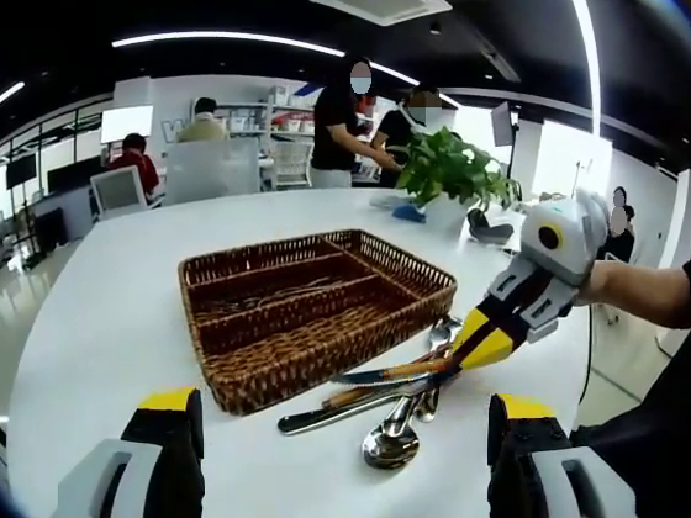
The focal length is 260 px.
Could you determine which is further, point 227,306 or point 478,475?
point 227,306

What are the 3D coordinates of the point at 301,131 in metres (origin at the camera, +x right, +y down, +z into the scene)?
(-0.786, -2.288, 4.229)

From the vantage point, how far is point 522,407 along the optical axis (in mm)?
71

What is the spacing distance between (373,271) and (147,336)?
32.6cm

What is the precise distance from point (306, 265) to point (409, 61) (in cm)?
467.8

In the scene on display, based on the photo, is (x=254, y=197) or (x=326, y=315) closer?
(x=326, y=315)

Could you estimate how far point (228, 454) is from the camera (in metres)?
0.153

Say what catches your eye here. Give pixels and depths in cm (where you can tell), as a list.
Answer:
- potted plant (459, 170): 65.0 cm
- orange-handled utensil (404, 371): 23.1 cm
- brown wicker basket (310, 320): 31.2 cm
- white table (101, 320)

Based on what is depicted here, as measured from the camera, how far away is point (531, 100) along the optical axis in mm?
3097

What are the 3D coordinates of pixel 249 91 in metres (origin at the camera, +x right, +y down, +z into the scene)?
(-1.665, -2.922, 3.641)

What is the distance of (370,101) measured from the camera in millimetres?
5052

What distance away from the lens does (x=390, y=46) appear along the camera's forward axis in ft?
9.642

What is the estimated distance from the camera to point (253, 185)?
113.5 cm

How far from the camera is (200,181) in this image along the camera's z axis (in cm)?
101.2

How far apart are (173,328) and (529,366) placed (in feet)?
1.558

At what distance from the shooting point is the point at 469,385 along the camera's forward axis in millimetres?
243

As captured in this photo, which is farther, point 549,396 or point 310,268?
point 310,268

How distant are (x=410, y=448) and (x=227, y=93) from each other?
16.179ft
